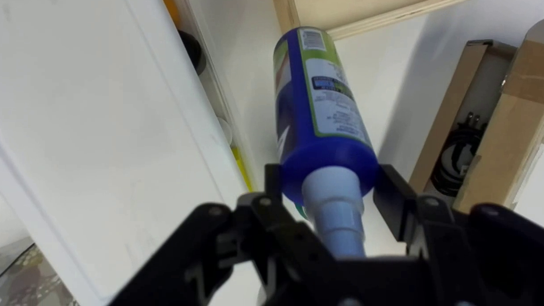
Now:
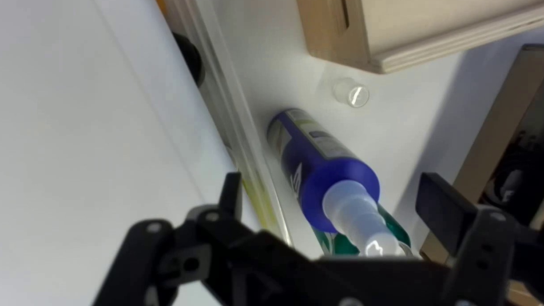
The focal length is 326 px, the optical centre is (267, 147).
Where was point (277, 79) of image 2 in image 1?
[261, 69]
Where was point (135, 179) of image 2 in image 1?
[146, 122]
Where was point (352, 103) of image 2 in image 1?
hidden
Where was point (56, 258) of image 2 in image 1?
[93, 178]
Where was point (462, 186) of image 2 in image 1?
[422, 161]
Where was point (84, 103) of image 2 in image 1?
[116, 68]
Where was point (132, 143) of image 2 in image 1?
[144, 96]
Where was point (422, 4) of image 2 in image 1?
[336, 1]
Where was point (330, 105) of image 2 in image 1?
hidden
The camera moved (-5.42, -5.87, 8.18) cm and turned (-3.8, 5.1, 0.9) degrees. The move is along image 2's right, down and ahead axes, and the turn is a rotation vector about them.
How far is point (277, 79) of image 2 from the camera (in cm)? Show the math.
Same point in image 1: (261, 69)
Lens distortion: small
Without the rotation = (261, 69) rotated by (3.8, -5.1, -0.9) degrees = (230, 46)
Parallax in x = 230 - 277 = -47 px
Pixels from centre = 230 - 267 = -37 px
Depth = (focal length × move right - pixels from centre × move ahead) / parallax = (326 × (-5.42) - (-37) × 8.18) / (-47) = (-1766.92 - (-302.66)) / (-47) = -1464.26 / (-47) = 31.2 cm
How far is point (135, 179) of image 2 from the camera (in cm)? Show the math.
Same point in image 1: (146, 122)
Lens distortion: small
Without the rotation = (146, 122) rotated by (3.8, -5.1, -0.9) degrees = (110, 101)
Parallax in y = 101 - 179 = -78 px
Pixels from centre = 101 - 147 = -46 px
Depth = (focal length × move down - pixels from centre × move ahead) / parallax = (326 × (-5.87) - (-46) × 8.18) / (-78) = (-1913.62 - (-376.28)) / (-78) = -1537.34 / (-78) = 19.7 cm
